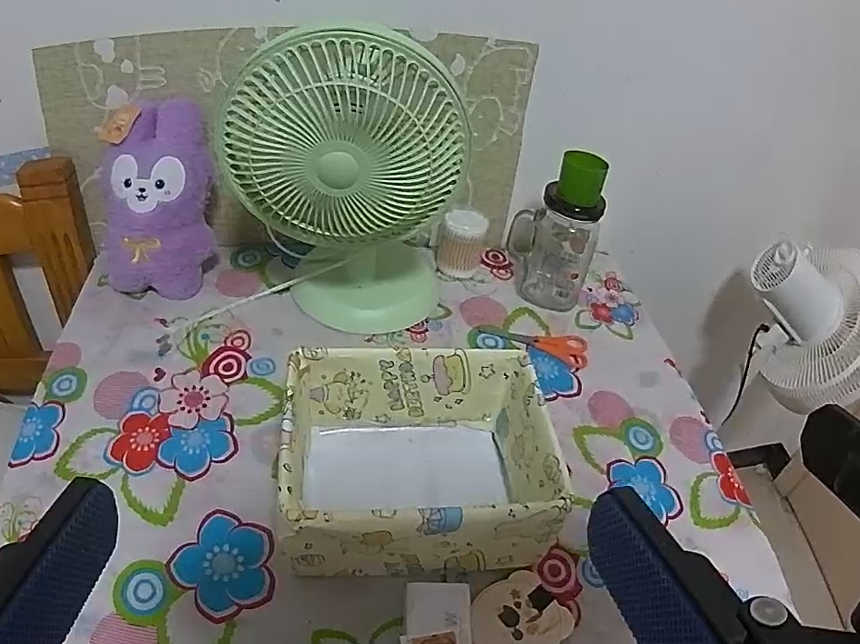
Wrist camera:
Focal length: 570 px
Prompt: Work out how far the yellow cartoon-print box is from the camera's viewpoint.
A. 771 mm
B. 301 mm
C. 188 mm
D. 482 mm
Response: D.

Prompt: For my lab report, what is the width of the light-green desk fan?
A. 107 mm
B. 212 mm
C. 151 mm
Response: B.

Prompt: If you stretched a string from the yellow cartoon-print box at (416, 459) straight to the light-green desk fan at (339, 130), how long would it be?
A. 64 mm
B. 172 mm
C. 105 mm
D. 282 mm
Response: D.

